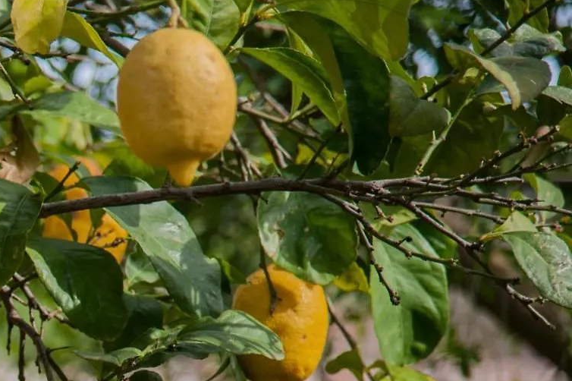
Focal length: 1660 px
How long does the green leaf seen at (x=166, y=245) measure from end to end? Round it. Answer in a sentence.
The maximum extent of the green leaf seen at (x=166, y=245) is roughly 10cm.
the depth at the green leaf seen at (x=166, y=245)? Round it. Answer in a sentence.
The estimated depth of the green leaf seen at (x=166, y=245) from the camera is 91cm.
